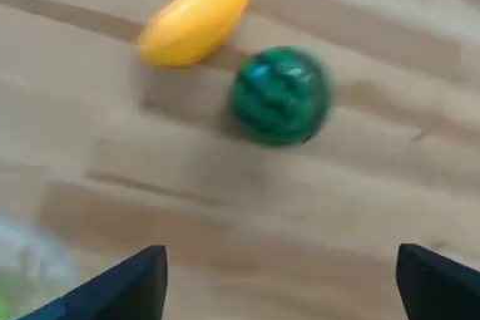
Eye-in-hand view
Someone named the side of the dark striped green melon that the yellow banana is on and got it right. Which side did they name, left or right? left
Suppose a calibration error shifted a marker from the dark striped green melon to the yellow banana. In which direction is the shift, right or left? left
